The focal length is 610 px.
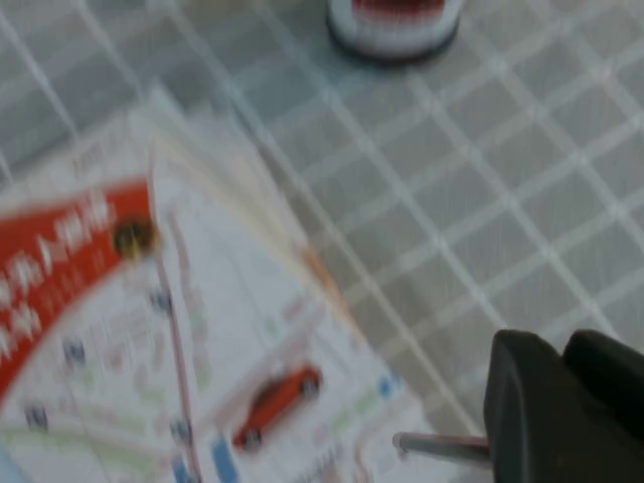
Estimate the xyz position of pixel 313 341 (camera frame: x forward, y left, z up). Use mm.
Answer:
(315, 1, -48)

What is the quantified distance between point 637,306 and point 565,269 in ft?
0.142

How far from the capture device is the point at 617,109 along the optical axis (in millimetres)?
362

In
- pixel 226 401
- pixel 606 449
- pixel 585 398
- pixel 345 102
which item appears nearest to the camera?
pixel 606 449

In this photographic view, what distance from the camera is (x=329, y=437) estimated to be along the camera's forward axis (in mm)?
307

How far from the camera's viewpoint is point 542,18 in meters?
0.377

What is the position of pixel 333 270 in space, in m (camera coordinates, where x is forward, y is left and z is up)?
(0.355, -0.011, -0.012)

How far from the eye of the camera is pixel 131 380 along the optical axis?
319 millimetres

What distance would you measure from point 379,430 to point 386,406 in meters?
0.012

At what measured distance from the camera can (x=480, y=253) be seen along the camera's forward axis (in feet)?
1.154

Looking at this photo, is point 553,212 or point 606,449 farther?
point 553,212

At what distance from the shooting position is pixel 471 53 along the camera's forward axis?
37.4 centimetres

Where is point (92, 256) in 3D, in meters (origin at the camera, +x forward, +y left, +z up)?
(0.332, 0.121, -0.004)

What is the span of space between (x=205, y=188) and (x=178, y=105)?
0.071 meters

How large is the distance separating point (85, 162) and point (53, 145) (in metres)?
0.044

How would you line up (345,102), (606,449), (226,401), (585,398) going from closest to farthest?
(606,449) < (585,398) < (226,401) < (345,102)

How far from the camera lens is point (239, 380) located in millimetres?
315

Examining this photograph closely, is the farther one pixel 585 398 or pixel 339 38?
pixel 339 38

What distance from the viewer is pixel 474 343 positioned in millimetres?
343

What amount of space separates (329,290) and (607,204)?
16.7cm

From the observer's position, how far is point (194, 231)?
0.331 m

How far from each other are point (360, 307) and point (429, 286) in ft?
0.135

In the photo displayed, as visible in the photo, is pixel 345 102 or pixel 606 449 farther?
pixel 345 102
